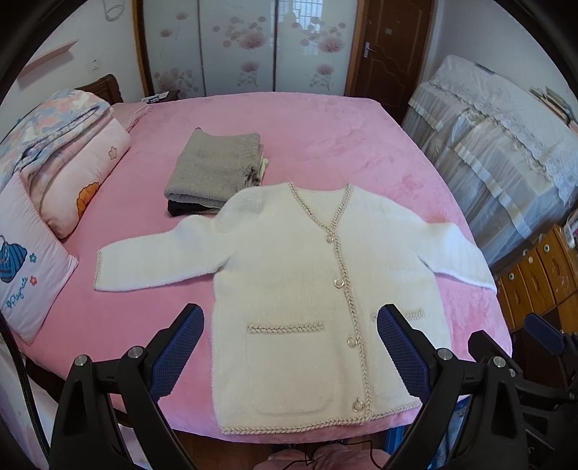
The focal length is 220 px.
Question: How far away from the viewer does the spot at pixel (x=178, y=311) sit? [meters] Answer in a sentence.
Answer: From the lens, the spot at pixel (x=178, y=311) is about 0.401 meters away.

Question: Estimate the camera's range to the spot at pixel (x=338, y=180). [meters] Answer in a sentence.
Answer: The camera is separated from the spot at pixel (x=338, y=180) by 0.662 meters.

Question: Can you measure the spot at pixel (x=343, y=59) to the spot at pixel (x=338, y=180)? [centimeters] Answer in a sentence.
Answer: The spot at pixel (x=343, y=59) and the spot at pixel (x=338, y=180) are 164.8 centimeters apart.

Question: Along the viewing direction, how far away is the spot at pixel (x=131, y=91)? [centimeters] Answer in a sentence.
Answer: The spot at pixel (x=131, y=91) appears at a camera distance of 130.2 centimeters.

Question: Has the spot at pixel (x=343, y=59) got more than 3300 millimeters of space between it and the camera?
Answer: No.

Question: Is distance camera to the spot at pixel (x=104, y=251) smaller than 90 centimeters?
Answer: Yes.

